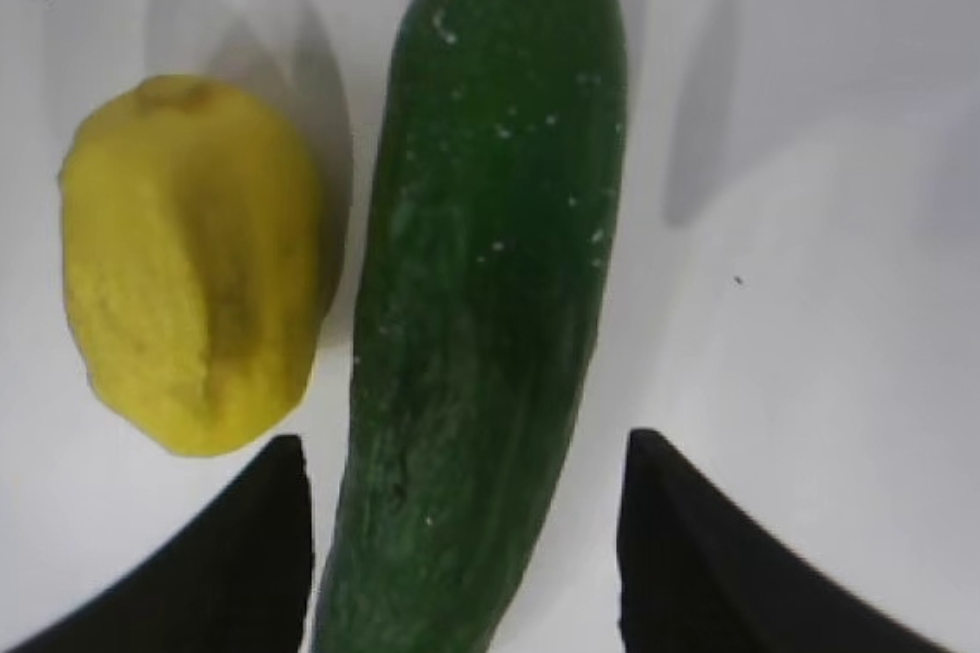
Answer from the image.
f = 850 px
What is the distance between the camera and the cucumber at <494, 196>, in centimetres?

13.8

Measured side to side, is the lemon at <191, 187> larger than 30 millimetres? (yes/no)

Yes

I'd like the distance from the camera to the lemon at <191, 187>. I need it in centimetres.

15.7

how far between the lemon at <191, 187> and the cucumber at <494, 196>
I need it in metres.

0.059

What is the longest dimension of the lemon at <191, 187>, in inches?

3.0

